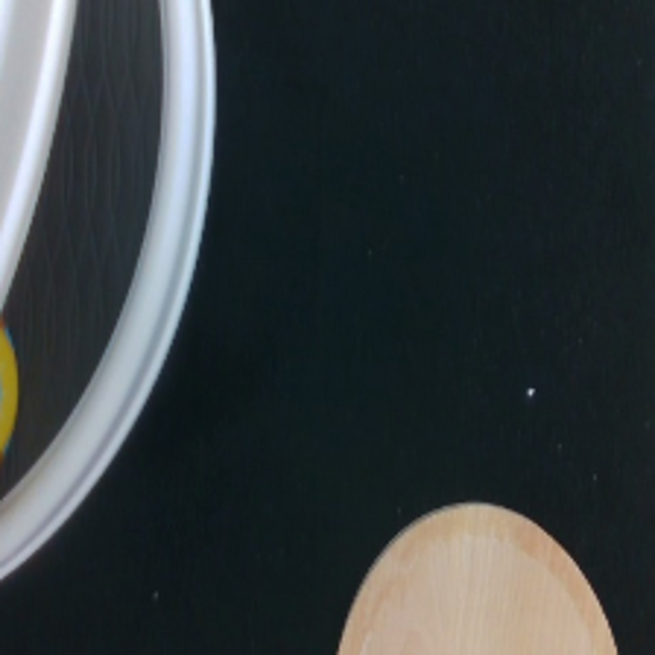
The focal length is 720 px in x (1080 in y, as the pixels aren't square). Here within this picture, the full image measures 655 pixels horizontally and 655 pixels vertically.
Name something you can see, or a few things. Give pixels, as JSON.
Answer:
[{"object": "wooden disc", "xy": [481, 586]}]

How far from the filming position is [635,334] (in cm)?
30.5

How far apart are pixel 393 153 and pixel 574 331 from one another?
0.092m

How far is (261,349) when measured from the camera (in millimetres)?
306

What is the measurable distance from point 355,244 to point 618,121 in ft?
0.384

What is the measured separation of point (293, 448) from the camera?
30.5 cm

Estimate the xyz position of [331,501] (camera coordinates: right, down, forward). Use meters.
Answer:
(-0.003, 0.049, 0.304)

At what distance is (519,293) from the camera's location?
30.6 cm

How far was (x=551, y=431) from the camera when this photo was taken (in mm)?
303

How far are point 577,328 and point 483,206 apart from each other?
52mm

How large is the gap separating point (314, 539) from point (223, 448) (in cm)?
4.6

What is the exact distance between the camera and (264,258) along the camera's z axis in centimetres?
30.7

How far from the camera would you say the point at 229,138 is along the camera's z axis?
0.308 metres

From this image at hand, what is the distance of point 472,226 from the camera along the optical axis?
307 mm

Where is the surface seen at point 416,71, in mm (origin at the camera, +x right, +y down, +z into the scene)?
(34, -73, 309)
